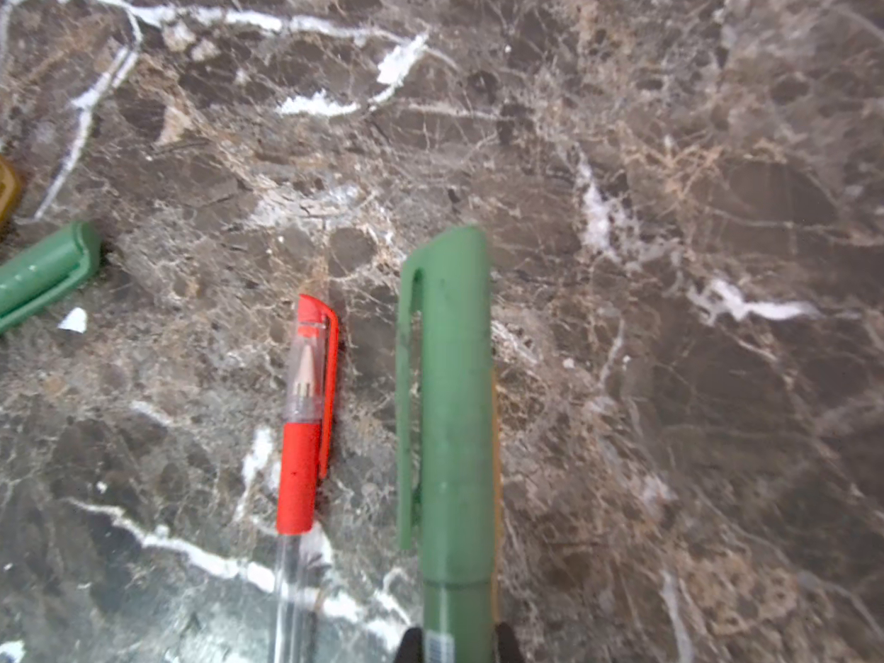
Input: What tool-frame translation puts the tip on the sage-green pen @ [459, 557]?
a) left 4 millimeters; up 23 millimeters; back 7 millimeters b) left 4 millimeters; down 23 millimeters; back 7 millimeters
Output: a
